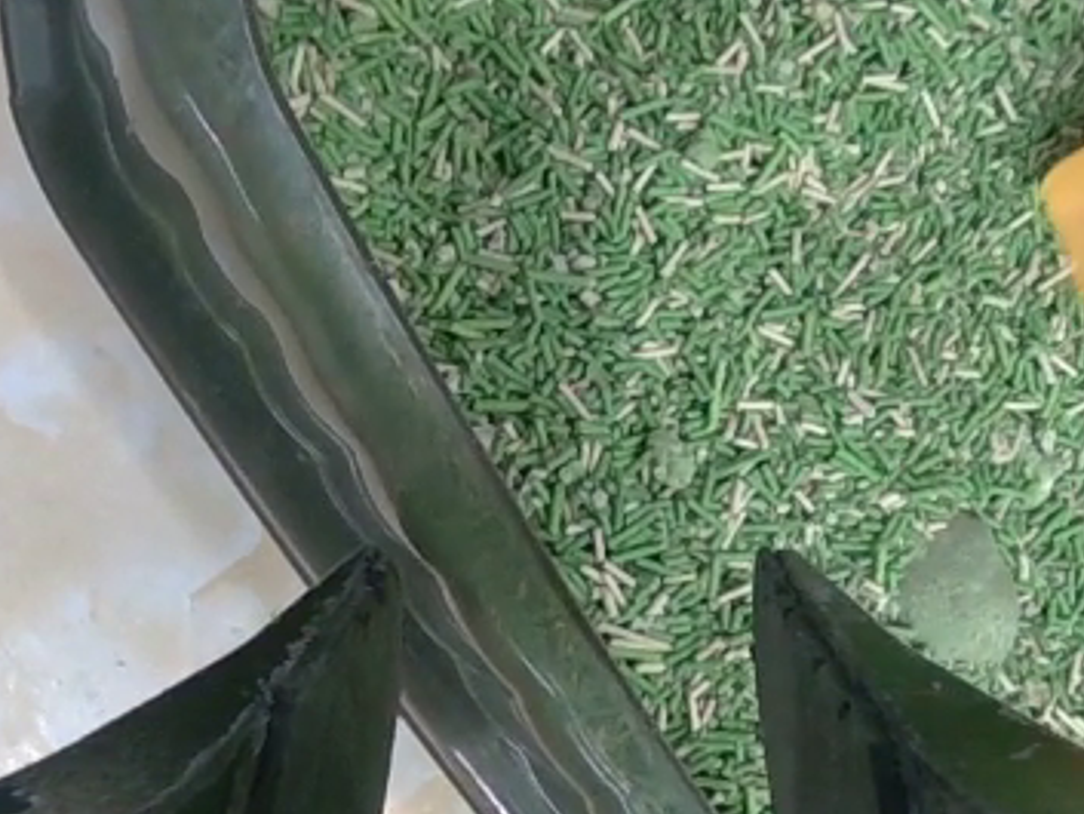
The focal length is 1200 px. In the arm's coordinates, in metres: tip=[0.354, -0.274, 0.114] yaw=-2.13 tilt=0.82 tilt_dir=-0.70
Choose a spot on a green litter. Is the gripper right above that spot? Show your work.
Green litter: at (701, 13)
Going straight down, the gripper lands at: (579, 583)
Gap right in the picture: about 0.031 m
Gap up in the picture: about 0.089 m
Picture right, in the arm's axes = (cos(yaw), sin(yaw)) = (cos(-2.13), sin(-2.13)) = (-0.531, -0.848)
Picture up, in the arm's axes = (-sin(yaw), cos(yaw)) = (0.848, -0.531)
Move = gap right * picture right + gap up * picture up = 0.031 * (-0.531, -0.848) + 0.089 * (0.848, -0.531) = (0.059, -0.074) m
Target = tip + move = (0.354, -0.274) + (0.059, -0.074) = (0.413, -0.348) m
Distance to move = sqrt(0.059^2 + (-0.074)^2) = 0.095 m
Lined up (within 0.02 m)? 0.095 >= 0.02, so no
